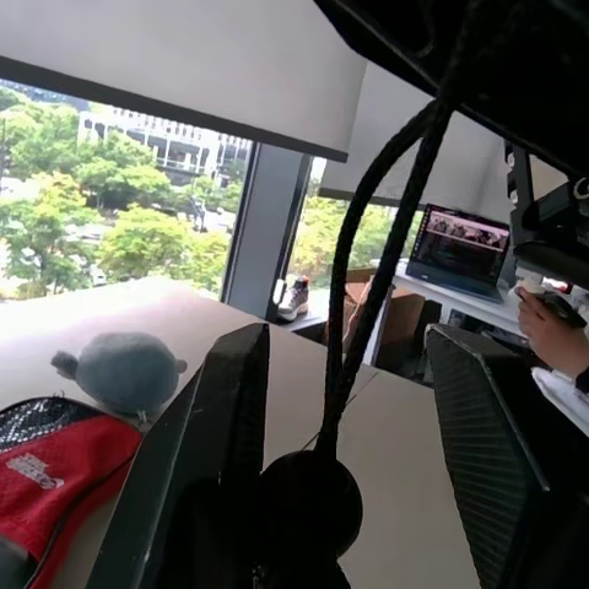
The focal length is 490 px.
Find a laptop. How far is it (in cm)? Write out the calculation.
Location: (461, 248)
Endpoints: (416, 238), (502, 264)
Size in the image = sqrt((502 - 416)^2 + (264 - 238)^2) = 90 px
Actual size ≈ 18.6 cm
Depth = focal length * actual size / size in the image = 490 * 18.6 / 90 = 101.3 cm
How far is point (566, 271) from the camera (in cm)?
12.3
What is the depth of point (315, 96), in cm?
97.4
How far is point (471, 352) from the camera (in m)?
0.09
